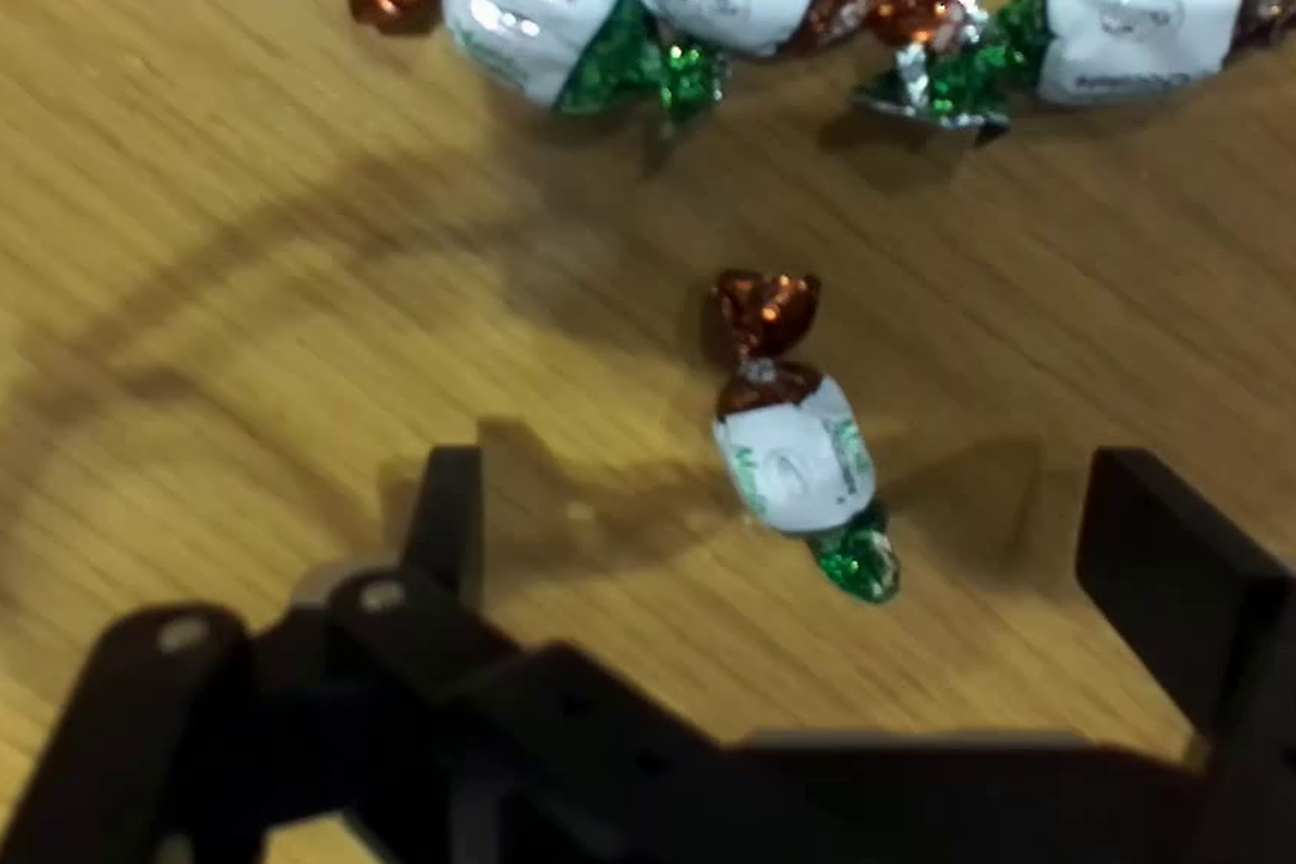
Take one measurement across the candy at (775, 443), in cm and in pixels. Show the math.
True size ~ 2.0 cm
Edge pixels: (725, 459), (856, 420)
Size in pixels = sqrt((856 - 725)**2 + (459 - 420)**2) = 137 px
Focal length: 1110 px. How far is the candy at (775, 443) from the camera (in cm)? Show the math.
Depth = focal length * true size / size in pixels = 1110 * 2.0 / 137 = 16.2 cm
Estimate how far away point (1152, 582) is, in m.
0.141
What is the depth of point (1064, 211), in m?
0.155
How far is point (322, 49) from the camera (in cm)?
15.8
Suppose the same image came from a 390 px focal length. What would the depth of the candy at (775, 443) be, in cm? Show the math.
Depth = focal length * true size / size in pixels = 390 * 2.0 / 137 = 5.7 cm
